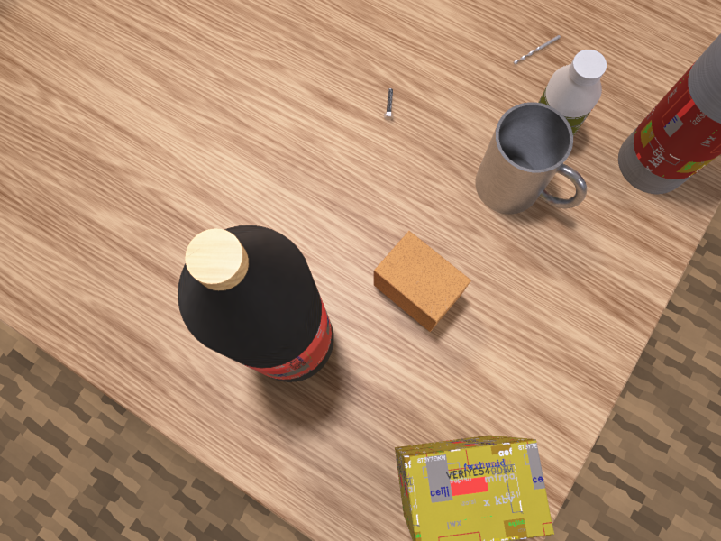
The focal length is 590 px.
[request] Which is closer: the mug @ (532, 149), the box @ (473, 490)?
(1) the mug
(2) the box
[reply] 2
[request] How far from the camera would you say pixel (341, 221) is?
(1) 181 millimetres
(2) 341 millimetres
(3) 643 millimetres
[reply] 3
[request] How far does the camera sit from the bottle @ (576, 87)?
(1) 555 millimetres
(2) 1169 millimetres
[reply] 1
[request] whether pixel (460, 471) is farther from the viewer than pixel (124, 337)
(1) Yes
(2) No
[reply] 2
[request] Give the depth of pixel (537, 423) relative to the camera.
(1) 4086 millimetres
(2) 1120 millimetres
(3) 586 millimetres
(4) 2139 millimetres
[reply] 3
[request] Give the depth of pixel (575, 81) relative to the camera.
(1) 339 millimetres
(2) 549 millimetres
(3) 209 millimetres
[reply] 2
